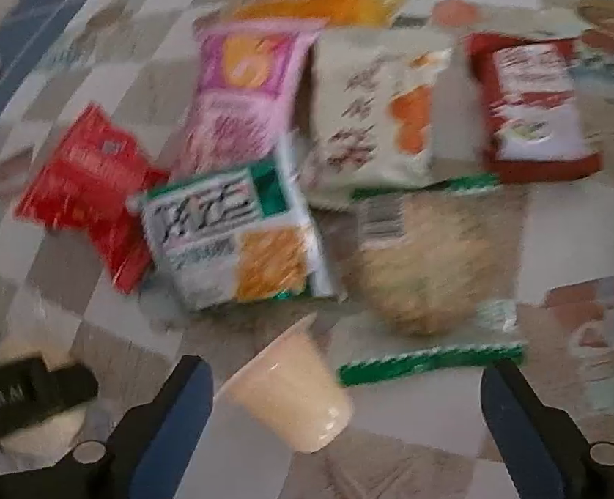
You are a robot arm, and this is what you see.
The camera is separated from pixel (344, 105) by 7.4 in.
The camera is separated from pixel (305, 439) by 5.5 in.
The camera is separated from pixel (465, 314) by 5.8 in.
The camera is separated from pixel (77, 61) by 13.5 in.
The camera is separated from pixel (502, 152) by 6.4 in.
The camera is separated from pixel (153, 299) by 8.2 in.
